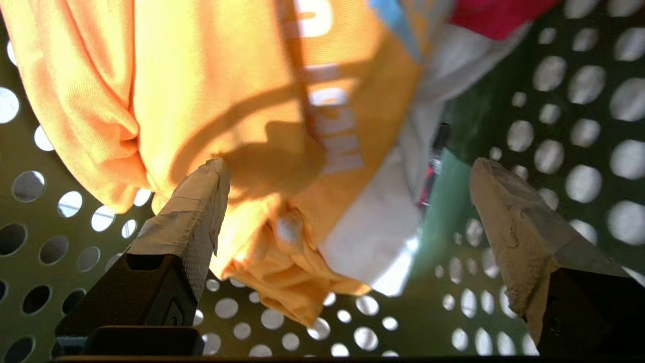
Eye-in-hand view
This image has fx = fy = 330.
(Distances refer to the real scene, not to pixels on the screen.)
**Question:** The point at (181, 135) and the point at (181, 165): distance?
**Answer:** 0.5 inches.

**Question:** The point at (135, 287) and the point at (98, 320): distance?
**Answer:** 0.4 inches.

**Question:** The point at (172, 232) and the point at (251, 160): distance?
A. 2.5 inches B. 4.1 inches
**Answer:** A. 2.5 inches

